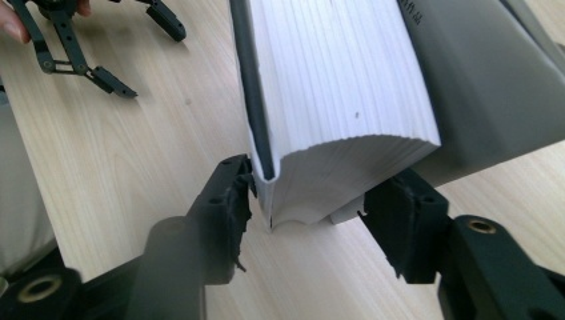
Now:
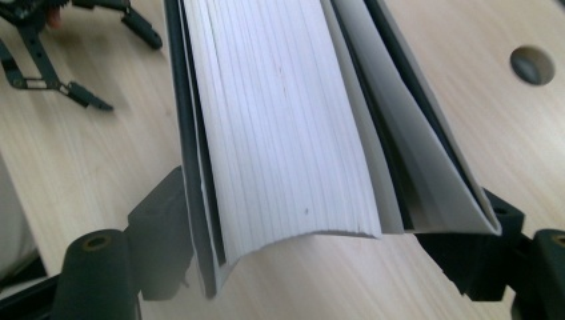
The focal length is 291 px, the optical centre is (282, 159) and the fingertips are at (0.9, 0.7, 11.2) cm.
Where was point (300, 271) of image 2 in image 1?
[322, 265]
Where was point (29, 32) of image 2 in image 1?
[61, 16]
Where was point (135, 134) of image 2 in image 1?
[154, 121]
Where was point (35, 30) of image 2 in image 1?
[66, 14]
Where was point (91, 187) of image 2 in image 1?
[109, 173]
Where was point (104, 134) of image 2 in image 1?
[124, 121]
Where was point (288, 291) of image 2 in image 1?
[310, 285]
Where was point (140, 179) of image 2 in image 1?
[159, 167]
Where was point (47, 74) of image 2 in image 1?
[75, 57]
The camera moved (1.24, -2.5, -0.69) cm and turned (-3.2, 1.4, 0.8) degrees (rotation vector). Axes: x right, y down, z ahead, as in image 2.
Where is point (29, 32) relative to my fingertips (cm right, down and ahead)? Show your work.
Match in image 1: (61, 16)
Lens distortion: small
Without the rotation = (61, 16) rotated by (3.2, -1.4, -0.8) degrees = (40, -5)
Disparity in y = -5 − 32 = -37 px
Pixels from centre = -5 − 159 = -164 px
Depth = (focal length × move down − pixels from centre × move ahead) / disparity = (291 × (-2.5) − (-164) × (-0.69)) / (-37) = (-727.5 − 113.16) / (-37) = -840.66 / (-37) = 22.7 cm
Right of the camera ≈ -19.9 cm
Down from the camera ≈ -10.0 cm
Offset = (right, down, depth) − fingertips = (-19.9, -10.0, 22.7) − (0.9, 0.7, 11.2) = (-20.8, -10.7, 11.5) cm
If I closed now, would that point be between the fingertips? no
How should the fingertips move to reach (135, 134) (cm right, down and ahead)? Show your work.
Match in image 1: (154, 121)
Lens distortion: small
Without the rotation = (154, 121) rotated by (3.2, -1.4, -0.8) degrees = (144, 106)
Disparity in y = 106 − 134 = -28 px
Pixels from centre = 106 − 159 = -53 px
Depth = (focal length × move down − pixels from centre × move ahead) / disparity = (291 × (-2.5) − (-53) × (-0.69)) / (-28) = (-727.5 − 36.57) / (-28) = -764.07 / (-28) = 27.3 cm
Right of the camera = (x − centre x) × depth / focal length = (135 − 282) × 27.3 / 291 = -13.8 cm
Down from the camera = (y − centre y) × depth / focal length = (134 − 159) × 27.3 / 291 = -2.3 cm
Offset = (right, down, depth) − fingertips = (-13.8, -2.3, 27.3) − (0.9, 0.7, 11.2) = (-14.7, -3.0, 16.1) cm
If I closed now, would that point be between the fingertips? no
